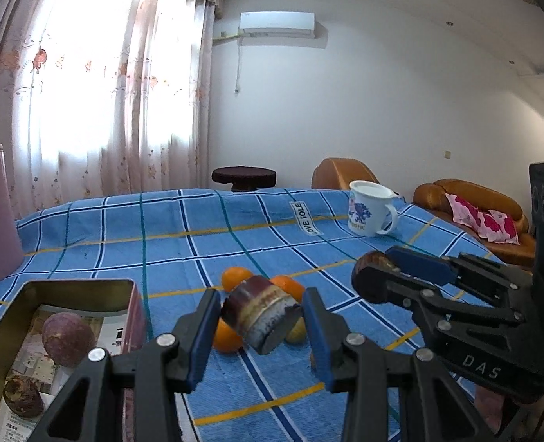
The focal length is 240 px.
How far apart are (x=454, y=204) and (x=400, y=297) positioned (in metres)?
2.47

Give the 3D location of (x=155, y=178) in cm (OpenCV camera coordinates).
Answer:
(-86.7, -32.5, 161.8)

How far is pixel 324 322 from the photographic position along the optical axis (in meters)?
0.09

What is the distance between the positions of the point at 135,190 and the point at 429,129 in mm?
3011

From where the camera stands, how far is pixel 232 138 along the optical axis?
2.50 metres

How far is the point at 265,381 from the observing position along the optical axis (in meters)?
0.16

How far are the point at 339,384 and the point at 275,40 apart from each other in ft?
9.44

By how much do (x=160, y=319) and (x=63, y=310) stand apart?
0.397 ft

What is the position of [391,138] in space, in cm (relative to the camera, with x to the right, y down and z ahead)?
(133.2, -93.1, 232.4)

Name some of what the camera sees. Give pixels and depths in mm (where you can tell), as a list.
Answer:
- open tin (1,334)
- purple round fruit (66,334): 117 mm

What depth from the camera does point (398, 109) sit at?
86.67 inches

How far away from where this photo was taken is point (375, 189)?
47.9 centimetres

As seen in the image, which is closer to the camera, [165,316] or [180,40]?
[165,316]

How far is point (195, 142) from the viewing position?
215.9 centimetres

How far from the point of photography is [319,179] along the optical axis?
184.9 centimetres

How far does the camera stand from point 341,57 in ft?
6.83

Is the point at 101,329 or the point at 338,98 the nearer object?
the point at 101,329

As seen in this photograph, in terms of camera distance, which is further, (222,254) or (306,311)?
(222,254)
